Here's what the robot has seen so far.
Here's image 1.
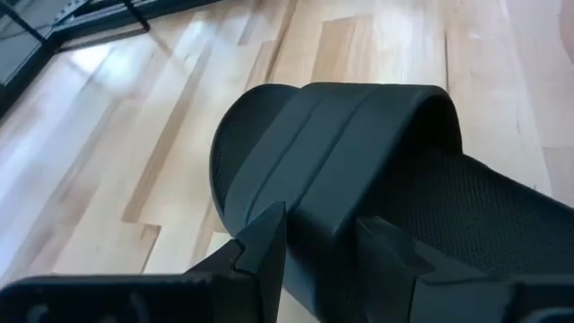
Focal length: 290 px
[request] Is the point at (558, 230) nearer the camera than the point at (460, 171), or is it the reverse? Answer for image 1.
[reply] Looking at the point at (558, 230) and the point at (460, 171), what sits nearer the lens is the point at (558, 230).
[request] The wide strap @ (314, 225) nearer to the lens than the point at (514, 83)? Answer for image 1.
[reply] yes
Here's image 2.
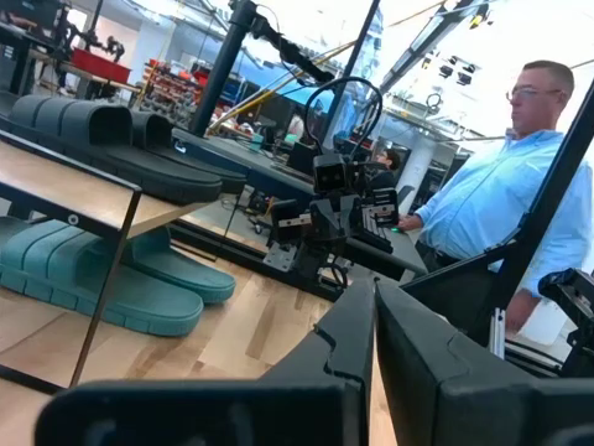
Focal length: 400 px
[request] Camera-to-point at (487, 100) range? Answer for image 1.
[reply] The camera is separated from the point at (487, 100) by 16.2 cm.
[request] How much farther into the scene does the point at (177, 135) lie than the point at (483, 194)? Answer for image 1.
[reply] The range offset of the point at (177, 135) beyond the point at (483, 194) is 13.2 cm.
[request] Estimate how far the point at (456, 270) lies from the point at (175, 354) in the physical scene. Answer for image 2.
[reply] As the crow flies, the point at (175, 354) to the point at (456, 270) is 52.3 cm.
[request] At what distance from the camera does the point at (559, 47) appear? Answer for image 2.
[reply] The point at (559, 47) appears at a camera distance of 305.3 cm.
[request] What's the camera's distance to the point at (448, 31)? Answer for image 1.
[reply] The point at (448, 31) is at a depth of 19.7 cm.
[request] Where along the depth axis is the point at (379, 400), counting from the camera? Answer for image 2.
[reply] The camera is separated from the point at (379, 400) by 39.4 cm.
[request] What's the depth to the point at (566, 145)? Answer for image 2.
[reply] From the lens, the point at (566, 145) is about 59.4 cm away.
